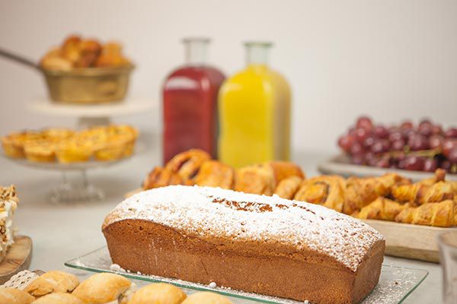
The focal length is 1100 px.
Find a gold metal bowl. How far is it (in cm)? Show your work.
Pixel: (87, 84)
Edges: (47, 86), (128, 83)
Size in pixels = √((128 - 47)² + (86 - 83)²) = 81 px
Real size ≈ 15.8 cm
Depth = focal length × real size / size in pixels = 1100 × 15.8 / 81 = 214.6 cm
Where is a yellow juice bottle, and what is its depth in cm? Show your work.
Pixel: (254, 113)
Edges: (250, 163), (260, 43)
Size in pixels = √((260 - 250)² + (163 - 43)²) = 120 px
Real size ≈ 21.7 cm
Depth = focal length × real size / size in pixels = 1100 × 21.7 / 120 = 198.9 cm
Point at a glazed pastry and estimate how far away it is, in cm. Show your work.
Pixel: (368, 190)
Edges: (344, 201), (406, 178)
Size in pixels = √((406 - 344)² + (201 - 178)²) = 66 px
Real size ≈ 9.6 cm
Depth = focal length × real size / size in pixels = 1100 × 9.6 / 66 = 160.0 cm
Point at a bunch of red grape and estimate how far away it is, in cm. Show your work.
Pixel: (401, 145)
Edges: (338, 140), (455, 150)
Size in pixels = √((455 - 338)² + (150 - 140)²) = 117 px
Real size ≈ 20.6 cm
Depth = focal length × real size / size in pixels = 1100 × 20.6 / 117 = 193.7 cm
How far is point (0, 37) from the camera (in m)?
2.702
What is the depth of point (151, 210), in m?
1.511
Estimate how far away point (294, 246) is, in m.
1.429
